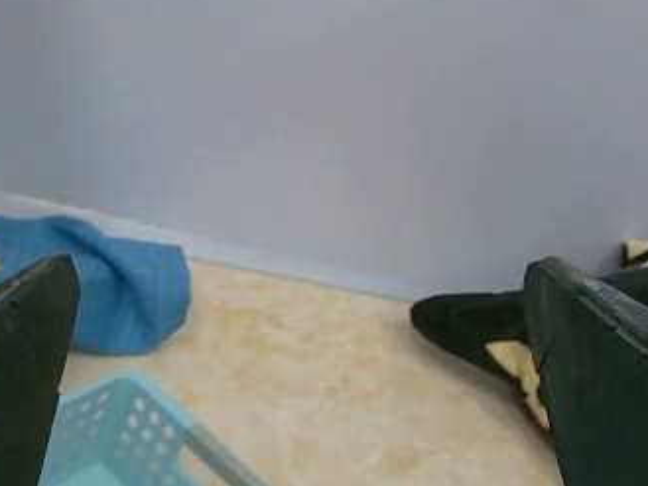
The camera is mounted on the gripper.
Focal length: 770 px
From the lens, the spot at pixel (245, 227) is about 88 centimetres away.
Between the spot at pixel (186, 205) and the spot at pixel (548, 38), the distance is 44 centimetres.
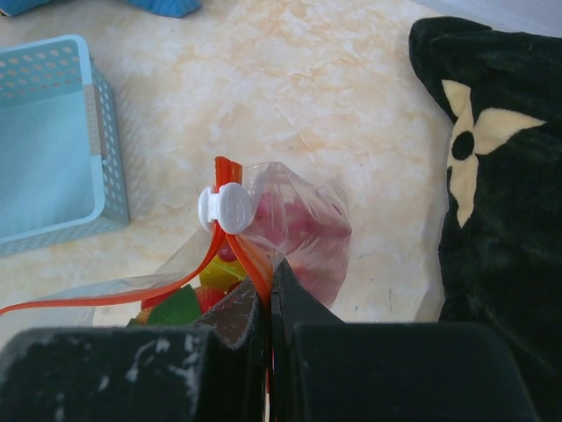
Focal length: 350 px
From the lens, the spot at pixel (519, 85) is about 29 centimetres away.
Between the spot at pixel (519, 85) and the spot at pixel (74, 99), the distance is 49 centimetres.
